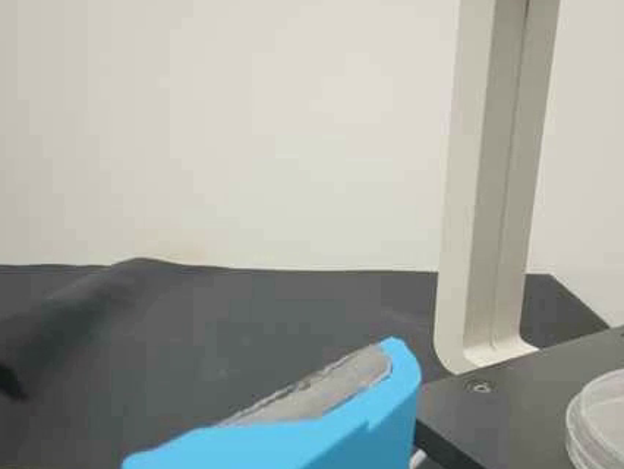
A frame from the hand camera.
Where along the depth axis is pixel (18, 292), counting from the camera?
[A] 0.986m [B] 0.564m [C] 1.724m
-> [A] 0.986m
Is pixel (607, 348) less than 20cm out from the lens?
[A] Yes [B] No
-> [B] No
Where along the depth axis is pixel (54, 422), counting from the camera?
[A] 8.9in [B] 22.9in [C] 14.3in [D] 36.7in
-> [B] 22.9in
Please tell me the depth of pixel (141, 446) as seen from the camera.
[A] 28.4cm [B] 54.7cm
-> [B] 54.7cm
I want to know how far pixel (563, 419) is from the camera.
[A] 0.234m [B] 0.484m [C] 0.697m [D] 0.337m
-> [A] 0.234m
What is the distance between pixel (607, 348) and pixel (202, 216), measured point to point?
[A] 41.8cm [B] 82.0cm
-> [B] 82.0cm
